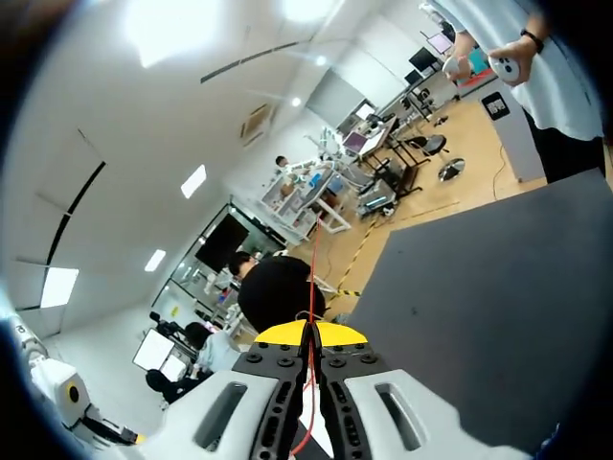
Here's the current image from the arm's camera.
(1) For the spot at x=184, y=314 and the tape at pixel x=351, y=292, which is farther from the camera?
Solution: The spot at x=184, y=314 is farther.
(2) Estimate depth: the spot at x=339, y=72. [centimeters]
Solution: Approximately 371.3 cm.
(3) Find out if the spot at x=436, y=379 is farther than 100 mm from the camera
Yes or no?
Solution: Yes.
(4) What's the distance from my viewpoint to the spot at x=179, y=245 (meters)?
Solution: Looks like 4.747 m.
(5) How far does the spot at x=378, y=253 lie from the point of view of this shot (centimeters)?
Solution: The spot at x=378, y=253 sits about 202.0 cm away.
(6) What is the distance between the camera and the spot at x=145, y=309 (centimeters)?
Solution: Close to 397.1 cm.
